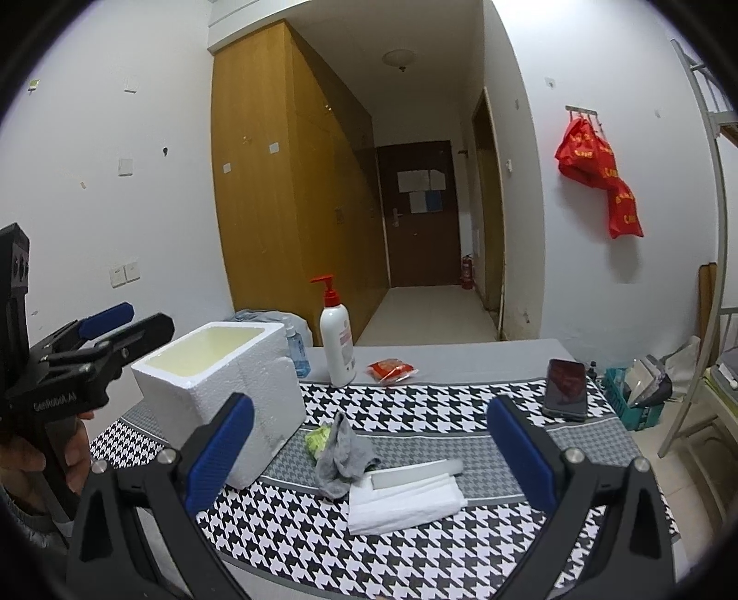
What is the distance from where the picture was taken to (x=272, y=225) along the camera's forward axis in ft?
4.929

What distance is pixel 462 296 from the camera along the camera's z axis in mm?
3389

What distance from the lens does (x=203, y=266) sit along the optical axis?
146.6 centimetres

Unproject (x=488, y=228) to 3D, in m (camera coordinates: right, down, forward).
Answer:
(1.174, -0.851, 2.536)

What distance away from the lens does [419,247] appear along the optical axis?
12.581 feet

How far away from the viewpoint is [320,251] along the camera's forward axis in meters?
1.787

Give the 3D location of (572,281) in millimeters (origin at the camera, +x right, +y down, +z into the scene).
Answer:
(1005, -163, 1130)

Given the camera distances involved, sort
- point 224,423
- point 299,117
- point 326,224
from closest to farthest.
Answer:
point 224,423 → point 299,117 → point 326,224

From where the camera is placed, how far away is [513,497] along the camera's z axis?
0.233m

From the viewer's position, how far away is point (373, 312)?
3133 mm

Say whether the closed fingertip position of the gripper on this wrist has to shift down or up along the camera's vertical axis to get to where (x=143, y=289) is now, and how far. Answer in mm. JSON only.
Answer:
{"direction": "up", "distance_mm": 157}

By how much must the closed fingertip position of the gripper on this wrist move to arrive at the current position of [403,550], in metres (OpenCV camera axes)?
(0.032, 0.192, 0.071)

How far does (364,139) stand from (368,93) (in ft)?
1.977

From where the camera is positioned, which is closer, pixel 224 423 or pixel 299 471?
pixel 224 423

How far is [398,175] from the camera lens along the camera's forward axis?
3550mm

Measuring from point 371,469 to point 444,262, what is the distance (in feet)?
12.389

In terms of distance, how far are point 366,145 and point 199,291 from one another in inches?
105.80

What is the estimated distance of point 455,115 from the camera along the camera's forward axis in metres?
3.045

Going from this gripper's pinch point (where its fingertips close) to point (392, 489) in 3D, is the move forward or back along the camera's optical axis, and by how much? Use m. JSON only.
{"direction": "forward", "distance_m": 0.144}

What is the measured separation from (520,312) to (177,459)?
6.098ft

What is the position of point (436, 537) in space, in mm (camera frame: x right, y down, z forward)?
(66, 221, 209)

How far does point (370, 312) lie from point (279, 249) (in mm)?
1570

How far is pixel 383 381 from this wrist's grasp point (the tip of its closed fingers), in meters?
0.362

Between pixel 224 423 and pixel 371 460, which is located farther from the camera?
pixel 371 460

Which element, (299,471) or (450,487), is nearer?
(450,487)

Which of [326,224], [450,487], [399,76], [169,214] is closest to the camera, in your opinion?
[450,487]

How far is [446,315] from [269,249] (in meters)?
1.925
